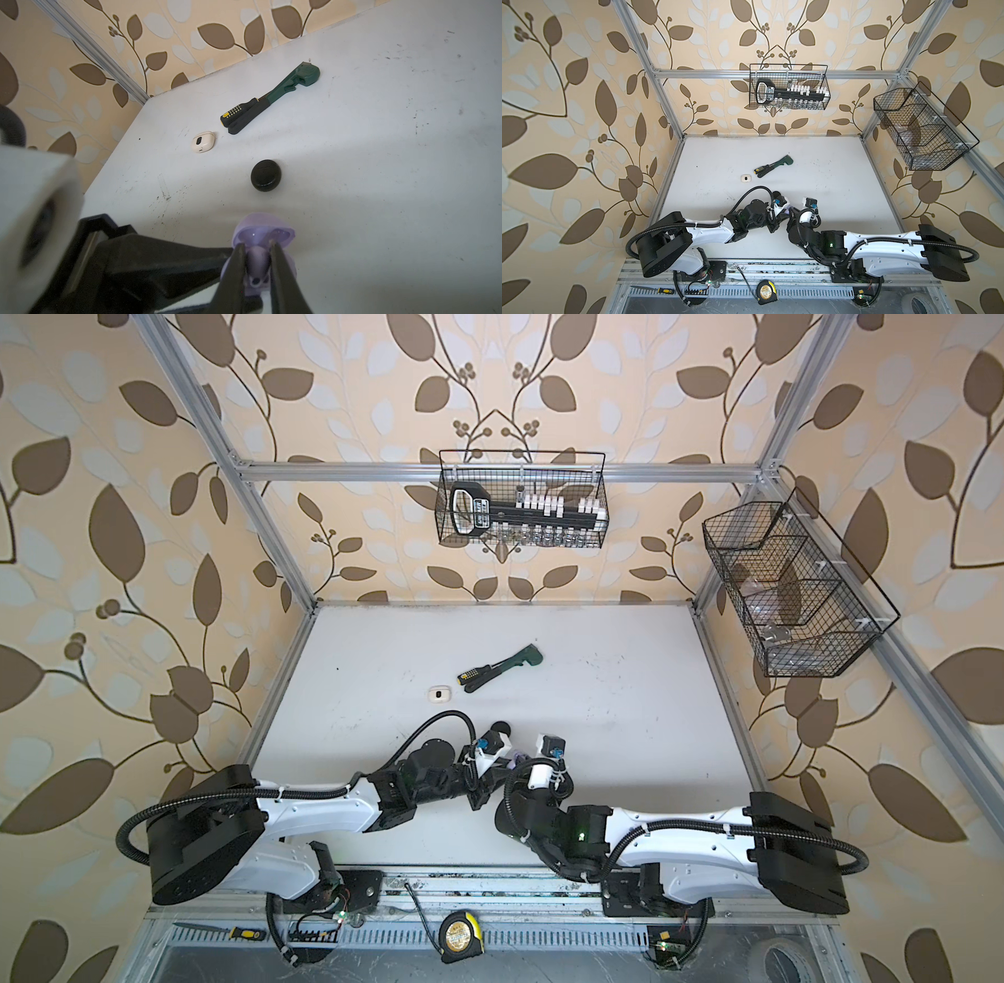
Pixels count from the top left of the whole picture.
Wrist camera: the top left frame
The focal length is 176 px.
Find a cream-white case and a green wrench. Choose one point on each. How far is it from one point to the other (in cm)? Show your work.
Cream-white case: at (202, 142), depth ≈ 37.3 cm
Green wrench: at (285, 89), depth ≈ 38.3 cm
Difference across the image ≈ 20.7 cm
Depth difference = 38.3 - 37.3 = 1.0 cm
Straight-line distance = √(difference across the image² + depth difference²) = √(20.7² + 1.0²) = 20.7 cm
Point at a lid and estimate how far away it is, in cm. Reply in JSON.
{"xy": [263, 231], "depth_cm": 10.7}
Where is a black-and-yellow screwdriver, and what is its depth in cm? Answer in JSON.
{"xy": [239, 111], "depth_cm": 38.1}
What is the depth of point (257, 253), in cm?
8.8
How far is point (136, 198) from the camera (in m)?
0.39
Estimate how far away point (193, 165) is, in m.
0.38
